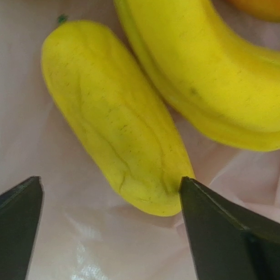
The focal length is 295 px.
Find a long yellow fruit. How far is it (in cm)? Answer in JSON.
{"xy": [119, 118], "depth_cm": 14.0}
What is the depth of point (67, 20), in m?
0.167
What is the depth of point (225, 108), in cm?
13.4
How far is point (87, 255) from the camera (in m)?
0.203
